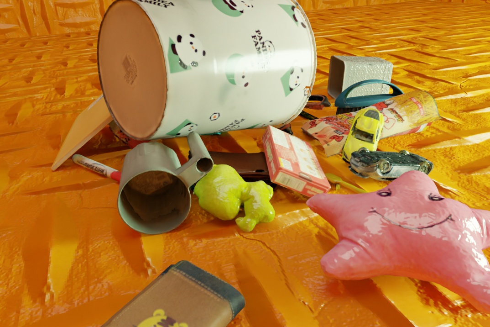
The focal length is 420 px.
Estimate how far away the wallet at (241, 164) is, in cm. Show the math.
Edge pixels: (209, 151), (275, 186)
True size ~ 10.8 cm
Size in the image = sqrt((275 - 209)**2 + (186 - 151)**2) = 75 px
Distance from the camera = focal length * true size / size in the image = 420 * 10.8 / 75 = 60.5 cm
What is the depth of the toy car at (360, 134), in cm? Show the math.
Edge pixels: (369, 106), (349, 162)
True size ~ 9.0 cm
Size in the image = sqrt((369 - 349)**2 + (162 - 106)**2) = 59 px
Distance from the camera = focal length * true size / size in the image = 420 * 9.0 / 59 = 64.1 cm
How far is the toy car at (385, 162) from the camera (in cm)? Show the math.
Edge pixels: (349, 162), (433, 167)
True size ~ 11.8 cm
Size in the image = sqrt((433 - 349)**2 + (167 - 162)**2) = 84 px
Distance from the camera = focal length * true size / size in the image = 420 * 11.8 / 84 = 59.0 cm
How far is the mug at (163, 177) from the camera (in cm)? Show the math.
Edge pixels: (154, 142), (154, 234)
True size ~ 11.5 cm
Size in the image = 234 - 142 = 92 px
Distance from the camera = focal length * true size / size in the image = 420 * 11.5 / 92 = 52.5 cm
